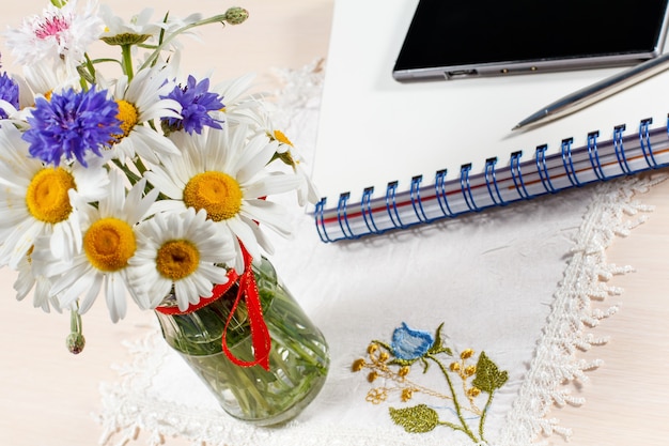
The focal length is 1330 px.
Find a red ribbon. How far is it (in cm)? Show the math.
Position in the image: (251, 309)
Edge pixels: (228, 272), (267, 370)
Size in the image = sqrt((267 - 228)^2 + (370 - 272)^2) = 105 px
Real size ≈ 5.0 cm
Depth = focal length * real size / size in the image = 1330 * 5.0 / 105 = 63.3 cm
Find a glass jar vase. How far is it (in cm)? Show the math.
Position in the image: (254, 380)
Edge pixels: (165, 301), (319, 390)
Size in the image = sqrt((319 - 165)^2 + (390 - 301)^2) = 178 px
Real size ≈ 9.0 cm
Depth = focal length * real size / size in the image = 1330 * 9.0 / 178 = 67.2 cm
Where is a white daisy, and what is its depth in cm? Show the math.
Position in the image: (227, 185)
Edge pixels: (173, 136), (290, 229)
Size in the image = sqrt((290 - 173)^2 + (229 - 136)^2) = 149 px
Real size ≈ 6.4 cm
Depth = focal length * real size / size in the image = 1330 * 6.4 / 149 = 57.1 cm
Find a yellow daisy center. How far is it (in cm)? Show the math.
Position in the image: (214, 195)
Edge pixels: (186, 186), (240, 203)
Size in the image = sqrt((240 - 186)^2 + (203 - 186)^2) = 57 px
Real size ≈ 2.4 cm
Depth = focal length * real size / size in the image = 1330 * 2.4 / 57 = 56.0 cm
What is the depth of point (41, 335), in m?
0.796
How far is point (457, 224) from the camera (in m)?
0.758
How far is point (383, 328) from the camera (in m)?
0.725
